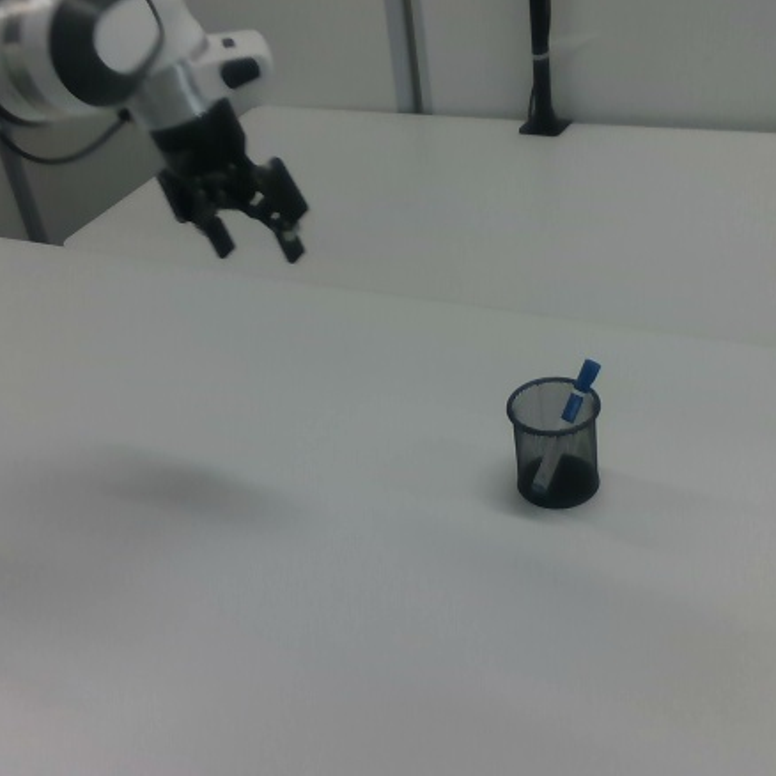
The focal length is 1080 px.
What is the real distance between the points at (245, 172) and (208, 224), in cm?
10.3
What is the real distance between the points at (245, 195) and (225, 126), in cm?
6.6
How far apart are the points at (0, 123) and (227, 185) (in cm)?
19.9
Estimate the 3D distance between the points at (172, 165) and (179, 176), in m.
0.011
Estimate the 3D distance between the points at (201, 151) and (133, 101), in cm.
6.8
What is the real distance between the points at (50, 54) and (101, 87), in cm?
4.3
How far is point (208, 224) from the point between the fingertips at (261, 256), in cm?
5.9
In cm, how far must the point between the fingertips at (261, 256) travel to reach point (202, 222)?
6.3
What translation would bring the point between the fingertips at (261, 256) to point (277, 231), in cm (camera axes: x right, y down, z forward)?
2.2, -1.7, -6.1
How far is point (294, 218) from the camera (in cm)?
95.2
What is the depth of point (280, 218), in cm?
95.3
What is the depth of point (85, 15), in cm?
76.5
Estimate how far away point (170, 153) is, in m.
0.924
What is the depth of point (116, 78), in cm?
79.1
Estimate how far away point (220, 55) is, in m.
0.882
